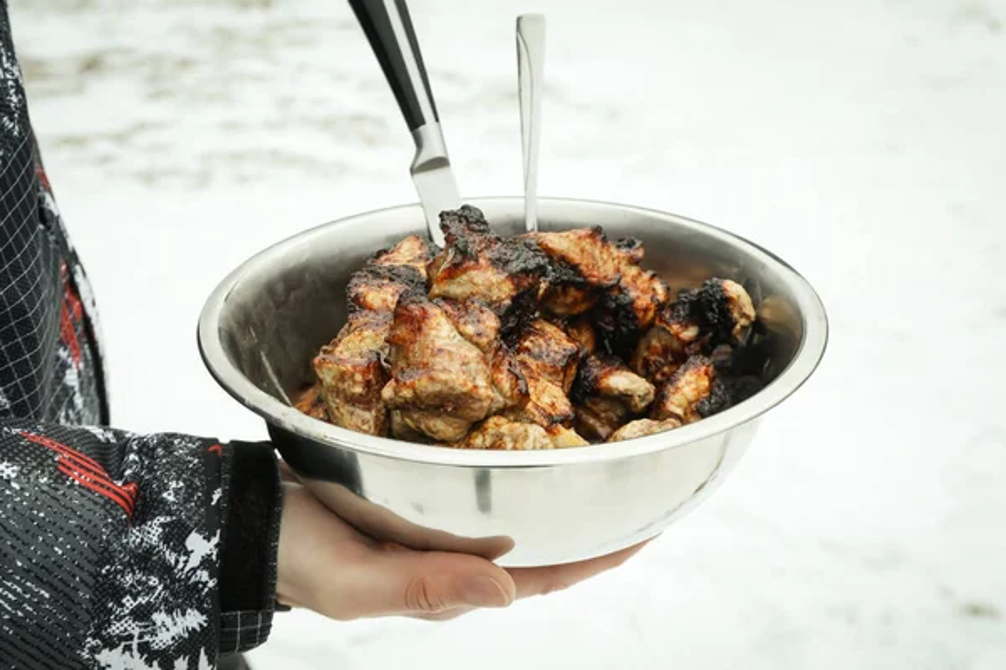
For this image, is the camera closer to the surface at x=636, y=391 or not, when compared with the stainless steel bowl at pixel x=497, y=484? (Y/N)
Answer:
N
Guess how far the charred meat chunk at pixel x=435, y=371 is from the lens. Tell me briefly.
Answer:
Somewhere near 573 millimetres.
How far off is the surface at x=25, y=476 from whoever took this picture? Tell me briefly.
Answer:
The camera is 546 millimetres from the surface at x=25, y=476.
Please compute the straight-line distance between the stainless steel bowl at pixel x=497, y=484 and the surface at x=25, y=476. Tell me briefly.
Answer:
Around 196 millimetres, point to point.
Along the viewing direction, how far away is the surface at x=601, y=334? Tell me briefly.
Answer:
Roughly 709 millimetres from the viewpoint.
please estimate depth for the surface at x=24, y=381
Tell me briefly.
Answer:
About 659 millimetres.
Between the charred meat chunk at pixel x=435, y=371 and the surface at x=636, y=391, how far is it? Tell me briefly.
Answer:
Close to 126 millimetres.
